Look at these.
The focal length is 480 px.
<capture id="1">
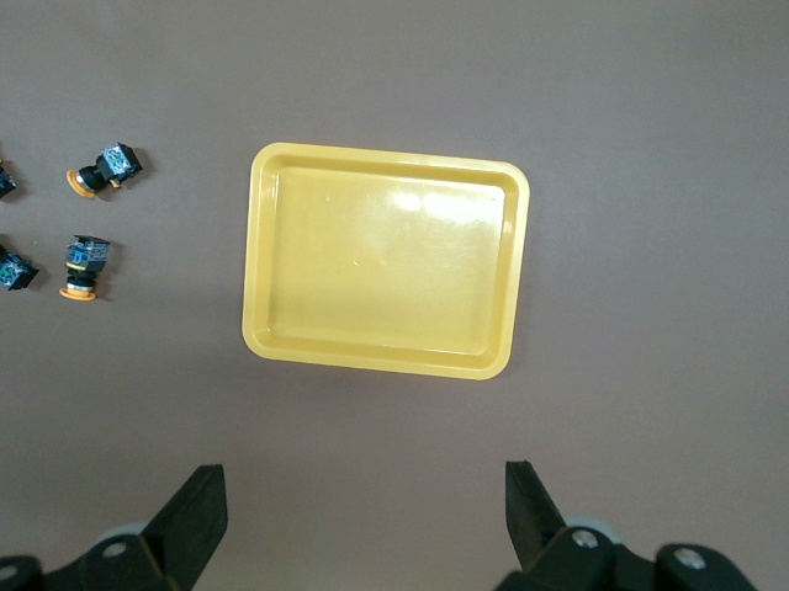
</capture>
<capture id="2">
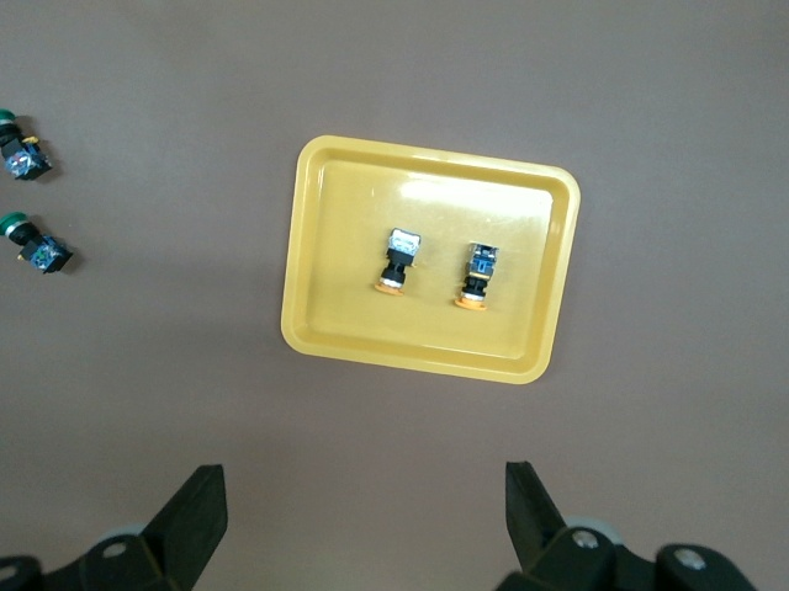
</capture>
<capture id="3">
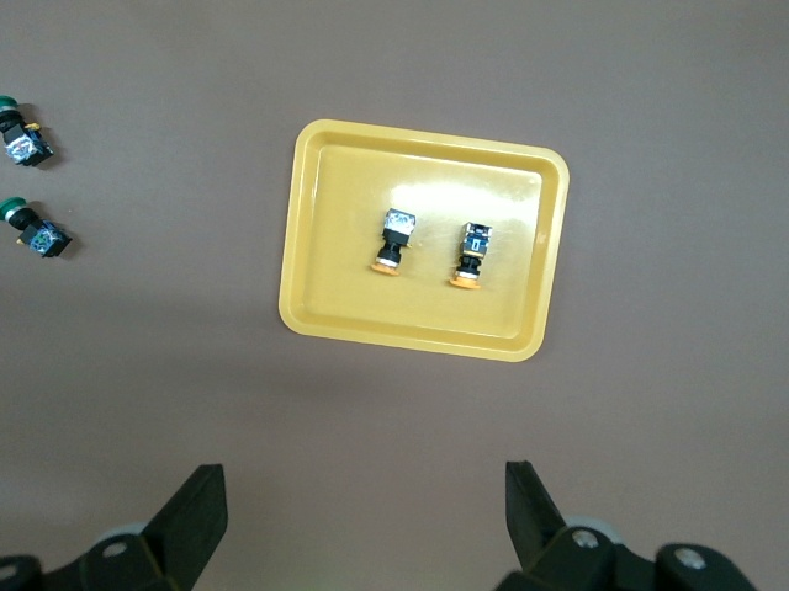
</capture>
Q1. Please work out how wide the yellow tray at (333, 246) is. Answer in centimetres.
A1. I'd estimate 33.3 cm.

